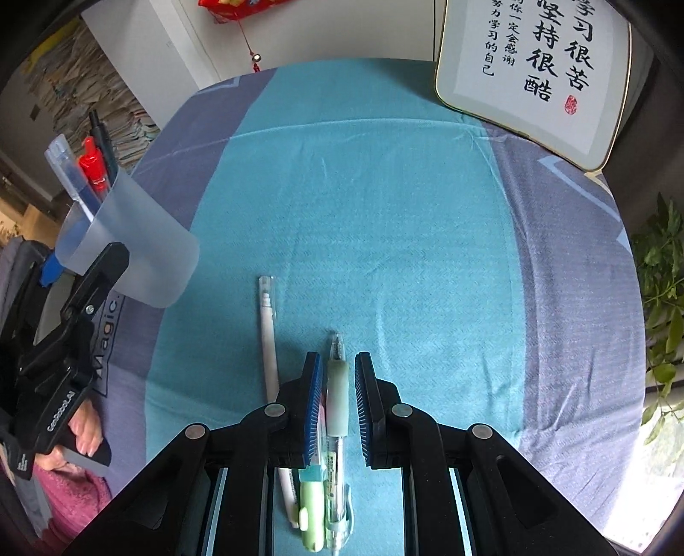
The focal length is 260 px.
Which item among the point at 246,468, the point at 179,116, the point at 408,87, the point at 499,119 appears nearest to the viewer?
the point at 246,468

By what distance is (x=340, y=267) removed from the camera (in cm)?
16.1

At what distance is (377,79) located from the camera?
231mm

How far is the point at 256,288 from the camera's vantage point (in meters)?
0.165

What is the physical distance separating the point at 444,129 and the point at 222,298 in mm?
229

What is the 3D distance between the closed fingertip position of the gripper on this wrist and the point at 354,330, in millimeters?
25

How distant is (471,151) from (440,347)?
162mm

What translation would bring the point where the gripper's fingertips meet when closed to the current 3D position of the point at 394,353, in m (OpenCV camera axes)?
(0.029, -0.003, 0.011)

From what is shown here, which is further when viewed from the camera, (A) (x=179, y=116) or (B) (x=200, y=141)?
(A) (x=179, y=116)

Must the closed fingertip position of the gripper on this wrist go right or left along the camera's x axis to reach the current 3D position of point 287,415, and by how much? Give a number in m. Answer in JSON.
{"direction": "left", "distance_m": 0.018}

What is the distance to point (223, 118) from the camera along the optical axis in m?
0.248

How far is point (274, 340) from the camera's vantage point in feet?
0.498

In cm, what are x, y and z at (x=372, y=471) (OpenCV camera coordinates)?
(1.7, 9.8, 11.9)

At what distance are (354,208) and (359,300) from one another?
0.214 ft

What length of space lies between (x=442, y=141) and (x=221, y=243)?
0.197m

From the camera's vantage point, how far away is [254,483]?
0.049m

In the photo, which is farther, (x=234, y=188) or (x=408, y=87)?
(x=408, y=87)

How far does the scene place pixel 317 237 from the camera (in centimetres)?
17.0

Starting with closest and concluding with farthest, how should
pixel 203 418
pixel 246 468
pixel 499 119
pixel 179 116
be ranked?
pixel 246 468 → pixel 203 418 → pixel 499 119 → pixel 179 116

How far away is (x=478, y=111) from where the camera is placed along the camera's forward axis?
0.601 feet

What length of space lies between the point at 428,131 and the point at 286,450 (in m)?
0.243

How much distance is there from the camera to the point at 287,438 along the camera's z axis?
0.072 metres

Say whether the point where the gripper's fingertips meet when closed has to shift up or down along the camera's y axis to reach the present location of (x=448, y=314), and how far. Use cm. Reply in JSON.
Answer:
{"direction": "up", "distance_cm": 2.4}

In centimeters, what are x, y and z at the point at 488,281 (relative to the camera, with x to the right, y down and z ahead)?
(9.1, -0.7, 14.4)

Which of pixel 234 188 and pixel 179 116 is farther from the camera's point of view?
pixel 179 116

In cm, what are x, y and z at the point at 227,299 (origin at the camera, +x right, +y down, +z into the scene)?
(-7.6, 0.5, 16.6)

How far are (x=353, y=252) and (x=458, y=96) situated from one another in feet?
0.643
